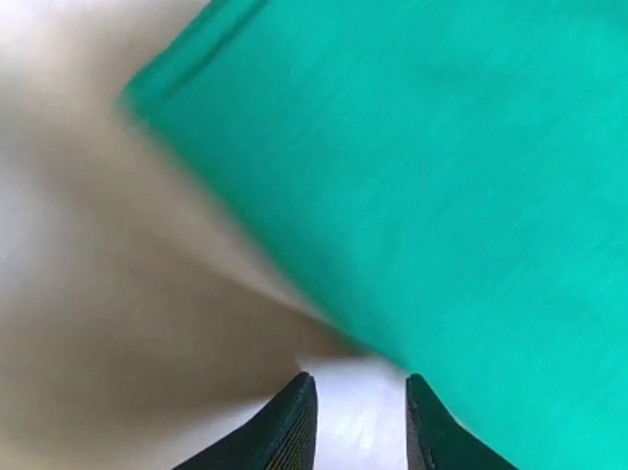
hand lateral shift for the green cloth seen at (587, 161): Right 2.4 inches
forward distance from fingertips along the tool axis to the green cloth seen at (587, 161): 2.1 inches
